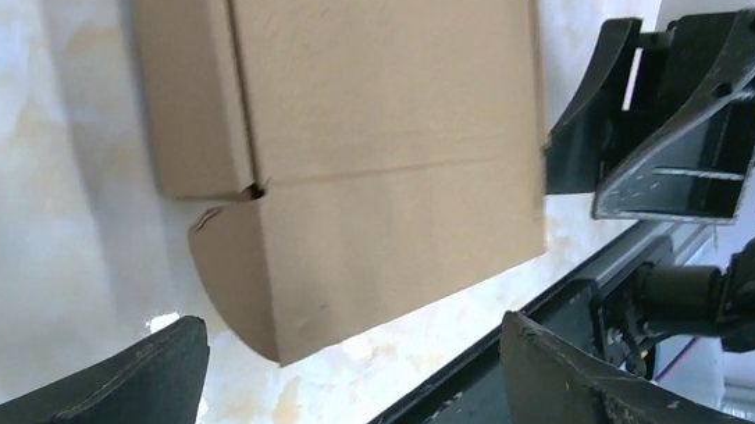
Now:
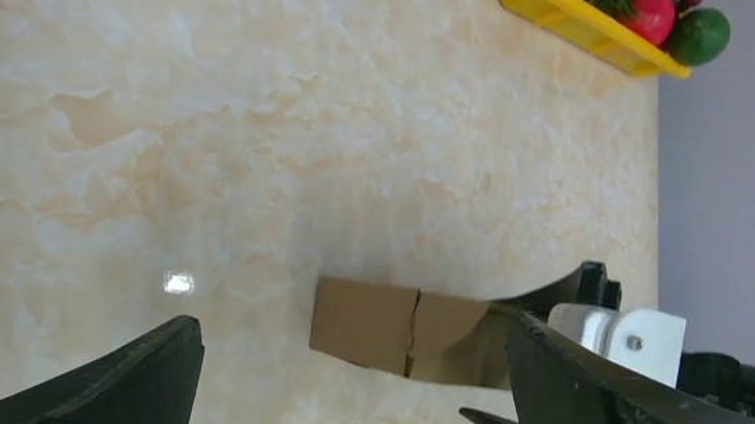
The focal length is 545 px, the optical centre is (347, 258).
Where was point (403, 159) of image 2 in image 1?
out of view
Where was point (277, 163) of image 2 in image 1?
out of view
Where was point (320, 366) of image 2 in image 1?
hidden
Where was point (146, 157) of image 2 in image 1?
out of view
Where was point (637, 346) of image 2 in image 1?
out of view
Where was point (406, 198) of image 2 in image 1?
out of view
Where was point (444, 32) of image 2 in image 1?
out of view
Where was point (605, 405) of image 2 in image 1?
on the gripper
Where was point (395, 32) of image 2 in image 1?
out of view
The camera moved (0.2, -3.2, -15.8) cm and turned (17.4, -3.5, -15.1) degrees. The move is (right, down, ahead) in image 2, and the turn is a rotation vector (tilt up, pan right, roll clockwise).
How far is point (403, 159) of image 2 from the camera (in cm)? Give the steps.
Same point in image 1: out of view, so can't triangulate
Estimated depth ≈ 44.0 cm
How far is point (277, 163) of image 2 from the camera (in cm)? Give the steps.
Same point in image 1: out of view, so can't triangulate
Estimated depth ≈ 36.0 cm
